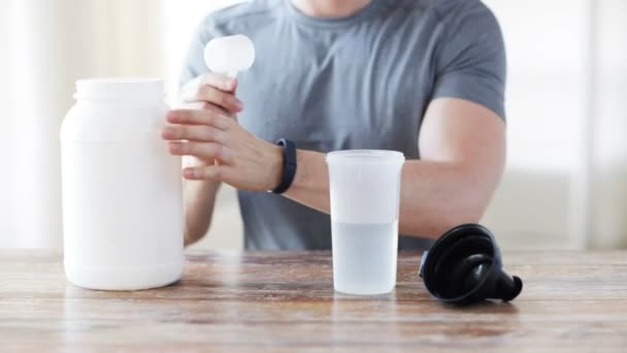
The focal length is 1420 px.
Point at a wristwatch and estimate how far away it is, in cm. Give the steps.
Location: (287, 165)
Edges: (282, 193), (289, 140)
Size in the image = √((289 - 282)² + (193 - 140)²) = 53 px
Physical size ≈ 6.7 cm
Depth = focal length × physical size / size in the image = 1420 × 6.7 / 53 = 179.5 cm
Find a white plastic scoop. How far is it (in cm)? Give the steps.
Location: (229, 55)
Edges: (204, 59), (254, 51)
Size in the image = √((254 - 204)² + (59 - 51)²) = 51 px
Physical size ≈ 6.0 cm
Depth = focal length × physical size / size in the image = 1420 × 6.0 / 51 = 167.1 cm
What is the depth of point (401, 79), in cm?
209.9
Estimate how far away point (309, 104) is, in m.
2.148
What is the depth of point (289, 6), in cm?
218.4
